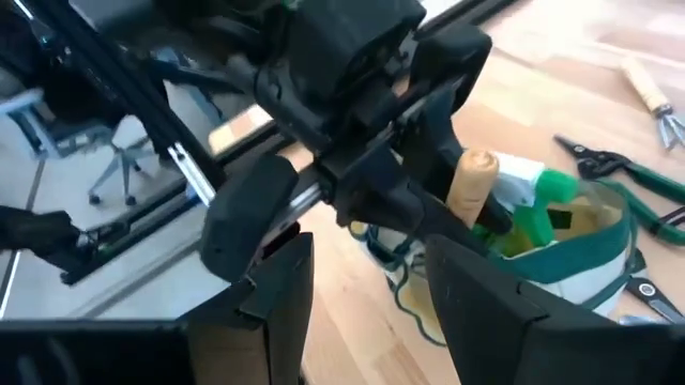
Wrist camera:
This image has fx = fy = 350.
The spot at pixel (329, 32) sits 5.5in from the camera.
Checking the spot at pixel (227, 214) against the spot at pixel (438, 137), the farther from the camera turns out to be the spot at pixel (438, 137).
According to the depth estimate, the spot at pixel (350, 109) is 6.9in from the camera.
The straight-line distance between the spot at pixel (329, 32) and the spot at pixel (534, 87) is 17.5in.
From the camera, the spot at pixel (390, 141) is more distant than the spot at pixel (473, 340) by 5.0in.
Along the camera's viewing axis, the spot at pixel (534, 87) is 18.9in out.
